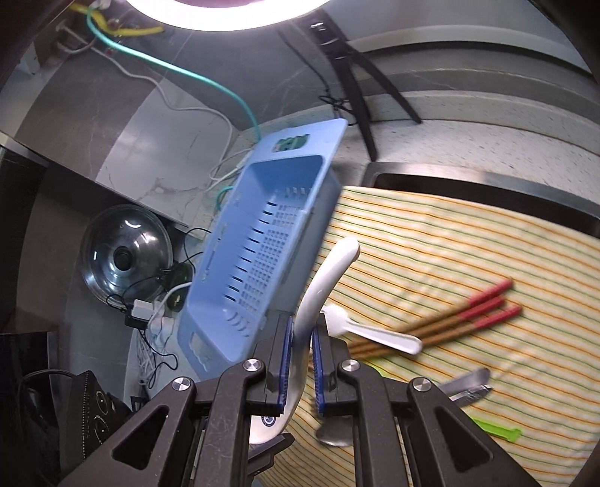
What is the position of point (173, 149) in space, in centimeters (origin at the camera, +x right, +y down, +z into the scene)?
(-30.1, -26.0, 43.9)

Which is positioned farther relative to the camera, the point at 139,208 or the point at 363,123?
the point at 139,208

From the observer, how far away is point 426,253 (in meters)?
0.190

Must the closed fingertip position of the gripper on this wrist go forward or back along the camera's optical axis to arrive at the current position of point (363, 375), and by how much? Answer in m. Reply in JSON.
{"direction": "back", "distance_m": 0.058}

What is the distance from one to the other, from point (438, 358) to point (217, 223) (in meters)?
0.339

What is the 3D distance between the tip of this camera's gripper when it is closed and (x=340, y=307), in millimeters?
104

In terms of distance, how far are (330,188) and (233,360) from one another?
0.738ft

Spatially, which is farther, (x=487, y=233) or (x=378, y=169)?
(x=378, y=169)

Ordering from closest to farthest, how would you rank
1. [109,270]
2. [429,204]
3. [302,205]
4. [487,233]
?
1. [487,233]
2. [429,204]
3. [302,205]
4. [109,270]

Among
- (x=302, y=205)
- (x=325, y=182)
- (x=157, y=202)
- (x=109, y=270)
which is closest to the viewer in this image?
(x=325, y=182)

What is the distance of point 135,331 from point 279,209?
693 mm

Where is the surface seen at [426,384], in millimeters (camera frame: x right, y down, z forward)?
(43, 42, 62)

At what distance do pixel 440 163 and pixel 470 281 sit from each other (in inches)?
6.63

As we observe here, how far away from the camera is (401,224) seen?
21.5 cm

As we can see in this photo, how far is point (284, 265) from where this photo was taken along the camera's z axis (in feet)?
0.748

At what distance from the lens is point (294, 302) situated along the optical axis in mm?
264

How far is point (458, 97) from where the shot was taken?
19.5cm

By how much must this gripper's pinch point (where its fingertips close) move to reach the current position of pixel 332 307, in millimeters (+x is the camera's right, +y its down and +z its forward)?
(30, 11, 99)

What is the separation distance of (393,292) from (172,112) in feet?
1.904

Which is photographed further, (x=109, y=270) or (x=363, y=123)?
(x=109, y=270)

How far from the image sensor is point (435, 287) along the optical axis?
175mm

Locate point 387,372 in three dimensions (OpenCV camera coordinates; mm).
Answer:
(76, 98, 176)

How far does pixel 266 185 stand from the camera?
0.378 metres

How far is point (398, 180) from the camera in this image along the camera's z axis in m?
0.270

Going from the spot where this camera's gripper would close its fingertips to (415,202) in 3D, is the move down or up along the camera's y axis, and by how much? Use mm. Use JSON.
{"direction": "up", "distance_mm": 94}

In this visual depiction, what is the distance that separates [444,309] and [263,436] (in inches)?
6.75

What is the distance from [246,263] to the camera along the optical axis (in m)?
0.384
